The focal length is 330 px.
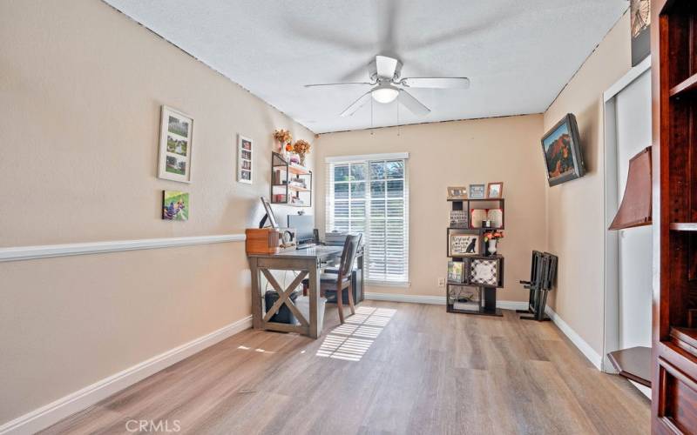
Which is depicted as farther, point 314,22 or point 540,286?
point 540,286

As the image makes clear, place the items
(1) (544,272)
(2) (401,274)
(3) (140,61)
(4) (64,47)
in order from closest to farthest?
(4) (64,47) < (3) (140,61) < (1) (544,272) < (2) (401,274)

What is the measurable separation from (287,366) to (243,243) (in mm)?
1410

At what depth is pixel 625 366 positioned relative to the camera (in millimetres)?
1248

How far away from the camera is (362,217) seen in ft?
16.8

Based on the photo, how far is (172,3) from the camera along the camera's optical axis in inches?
86.2

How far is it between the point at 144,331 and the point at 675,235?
2946 mm

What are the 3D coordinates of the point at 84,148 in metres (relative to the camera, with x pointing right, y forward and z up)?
(-1.64, 2.06, 0.43)

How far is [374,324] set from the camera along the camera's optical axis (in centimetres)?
375

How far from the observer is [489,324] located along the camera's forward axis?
376cm

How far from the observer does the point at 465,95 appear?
3.73 meters

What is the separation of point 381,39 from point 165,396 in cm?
297

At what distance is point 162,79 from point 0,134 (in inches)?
45.9

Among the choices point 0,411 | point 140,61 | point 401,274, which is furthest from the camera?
point 401,274

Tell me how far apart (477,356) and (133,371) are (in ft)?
8.77

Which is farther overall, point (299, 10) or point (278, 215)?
point (278, 215)

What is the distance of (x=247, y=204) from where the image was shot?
11.9ft

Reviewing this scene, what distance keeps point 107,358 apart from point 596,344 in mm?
3624

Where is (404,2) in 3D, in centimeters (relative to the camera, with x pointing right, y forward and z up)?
(36, 215, 139)

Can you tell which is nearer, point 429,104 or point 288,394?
point 288,394

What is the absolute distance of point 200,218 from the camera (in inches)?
117

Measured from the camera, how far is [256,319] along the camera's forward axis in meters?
3.52

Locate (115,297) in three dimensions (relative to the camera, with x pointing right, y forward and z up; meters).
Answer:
(-1.56, 2.22, -0.54)
